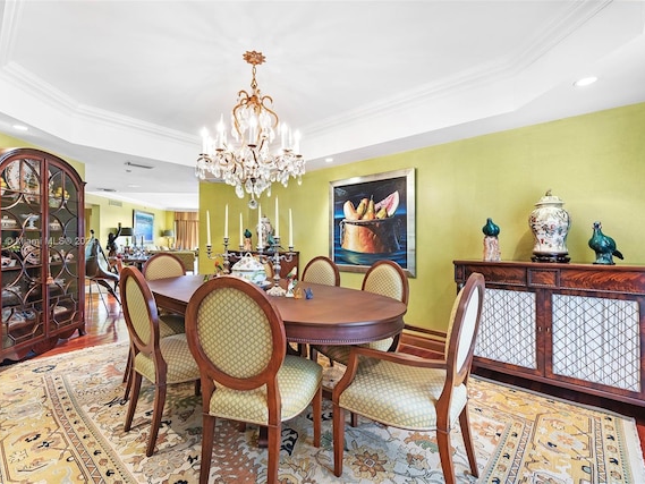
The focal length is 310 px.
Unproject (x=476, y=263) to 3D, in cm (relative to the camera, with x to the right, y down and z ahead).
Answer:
(125, 17, 259)

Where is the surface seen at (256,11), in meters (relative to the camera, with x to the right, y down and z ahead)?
(-0.38, -1.32, 1.79)

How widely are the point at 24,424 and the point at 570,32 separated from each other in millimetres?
4106

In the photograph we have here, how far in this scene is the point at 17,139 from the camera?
10.1ft

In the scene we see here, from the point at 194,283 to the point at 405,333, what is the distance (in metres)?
2.33

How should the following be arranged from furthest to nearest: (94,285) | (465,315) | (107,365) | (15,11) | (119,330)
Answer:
(94,285)
(119,330)
(107,365)
(15,11)
(465,315)

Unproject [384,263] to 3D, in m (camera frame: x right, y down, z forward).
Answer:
(0.50, 0.17, 2.55)

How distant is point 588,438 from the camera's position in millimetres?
1859

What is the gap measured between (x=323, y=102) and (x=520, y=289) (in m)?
2.34

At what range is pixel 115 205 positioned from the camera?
30.5ft

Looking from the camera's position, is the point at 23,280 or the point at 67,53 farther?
the point at 23,280

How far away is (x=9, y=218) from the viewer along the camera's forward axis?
2.78 meters

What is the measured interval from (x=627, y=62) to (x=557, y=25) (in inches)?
17.4

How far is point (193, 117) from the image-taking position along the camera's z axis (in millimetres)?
3313

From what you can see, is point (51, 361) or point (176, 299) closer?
point (176, 299)

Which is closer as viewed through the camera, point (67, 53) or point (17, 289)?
point (67, 53)

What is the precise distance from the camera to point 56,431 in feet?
6.01

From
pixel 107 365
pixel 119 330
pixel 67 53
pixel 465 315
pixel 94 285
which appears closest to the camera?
pixel 465 315

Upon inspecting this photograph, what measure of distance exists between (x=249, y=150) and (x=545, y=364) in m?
2.71

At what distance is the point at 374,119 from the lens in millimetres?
3235

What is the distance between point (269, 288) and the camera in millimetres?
2339

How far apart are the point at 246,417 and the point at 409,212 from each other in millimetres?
2683

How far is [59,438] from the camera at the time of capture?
1.77m
